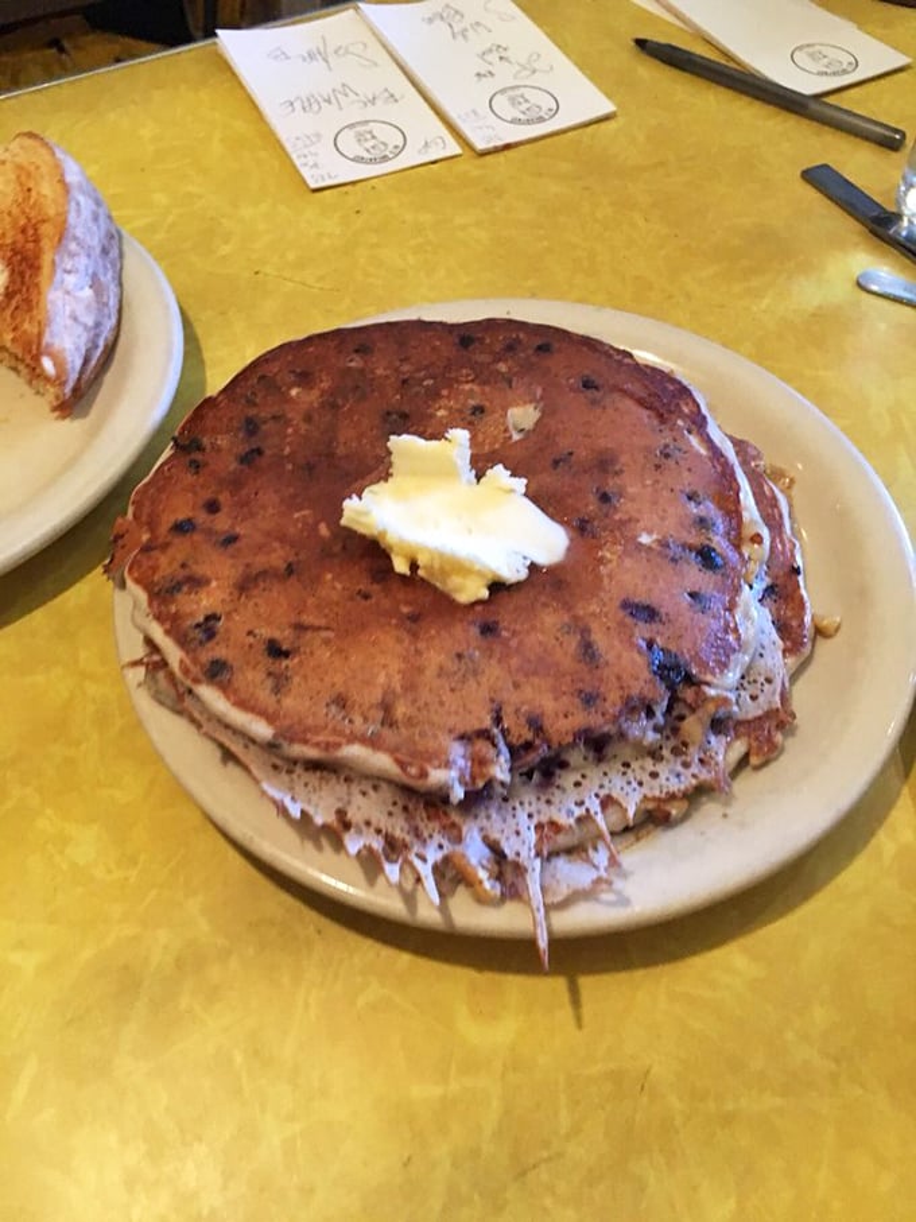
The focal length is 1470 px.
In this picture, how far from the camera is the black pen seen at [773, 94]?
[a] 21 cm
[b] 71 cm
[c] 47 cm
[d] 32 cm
b
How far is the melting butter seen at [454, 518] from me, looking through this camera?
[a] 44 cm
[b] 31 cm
a
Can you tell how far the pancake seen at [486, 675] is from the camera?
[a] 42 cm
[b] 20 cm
a
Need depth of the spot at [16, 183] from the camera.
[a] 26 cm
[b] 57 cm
b
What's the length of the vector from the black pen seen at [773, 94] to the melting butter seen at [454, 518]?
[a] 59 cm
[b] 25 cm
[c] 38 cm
c
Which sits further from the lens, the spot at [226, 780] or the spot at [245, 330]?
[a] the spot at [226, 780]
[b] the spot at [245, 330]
b
